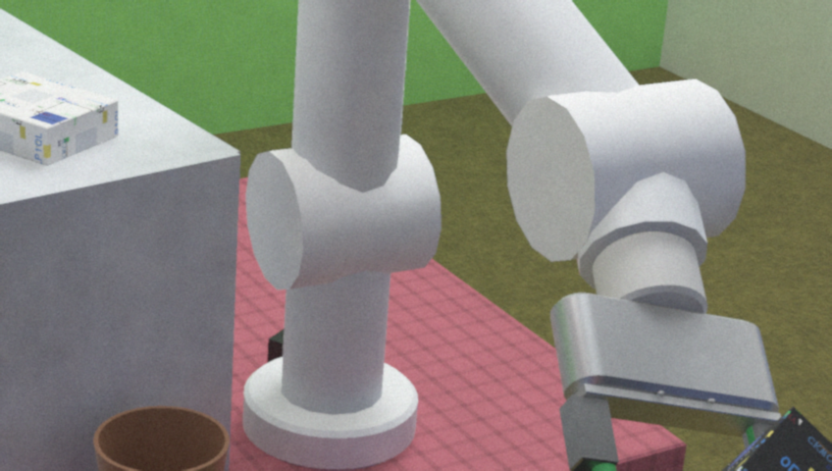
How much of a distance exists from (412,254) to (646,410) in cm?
35.0

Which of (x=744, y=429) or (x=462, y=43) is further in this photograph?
(x=462, y=43)

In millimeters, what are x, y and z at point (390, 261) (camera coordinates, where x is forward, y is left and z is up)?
(1365, 19, -19)

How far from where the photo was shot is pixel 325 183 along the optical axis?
4.351 feet

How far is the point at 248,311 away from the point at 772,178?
282.9 cm

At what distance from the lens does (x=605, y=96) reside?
1.144 meters

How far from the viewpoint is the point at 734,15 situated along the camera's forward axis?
4700 mm

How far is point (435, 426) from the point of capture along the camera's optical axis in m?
1.474

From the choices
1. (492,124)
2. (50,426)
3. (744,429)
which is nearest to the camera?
(744,429)

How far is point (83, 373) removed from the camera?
1.258m

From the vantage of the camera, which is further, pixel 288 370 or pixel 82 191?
pixel 288 370

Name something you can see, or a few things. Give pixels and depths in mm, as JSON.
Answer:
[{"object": "box", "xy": [52, 119], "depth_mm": 1234}]

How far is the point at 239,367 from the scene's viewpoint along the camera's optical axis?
1540 millimetres

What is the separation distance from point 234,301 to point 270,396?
134 millimetres

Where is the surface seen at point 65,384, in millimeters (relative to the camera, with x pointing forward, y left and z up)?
(1251, 238, -101)

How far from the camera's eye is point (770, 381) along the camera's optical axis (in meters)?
1.097

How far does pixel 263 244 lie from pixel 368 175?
10.6 cm

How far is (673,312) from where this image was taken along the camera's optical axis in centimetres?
109.3
